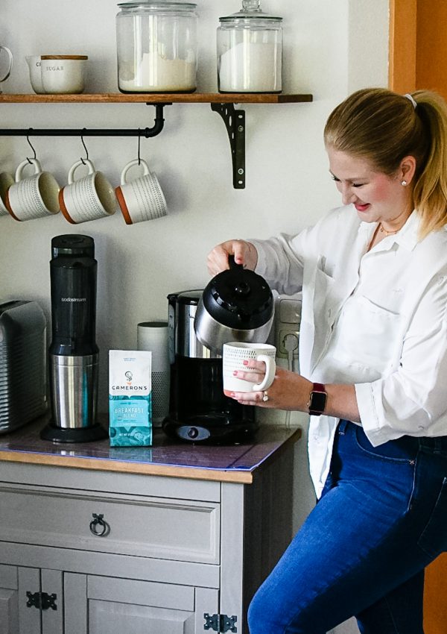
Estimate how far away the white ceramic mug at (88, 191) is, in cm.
242.6
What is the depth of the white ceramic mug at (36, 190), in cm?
247.9
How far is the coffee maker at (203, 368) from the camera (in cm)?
232.4
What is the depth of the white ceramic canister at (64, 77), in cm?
232.4
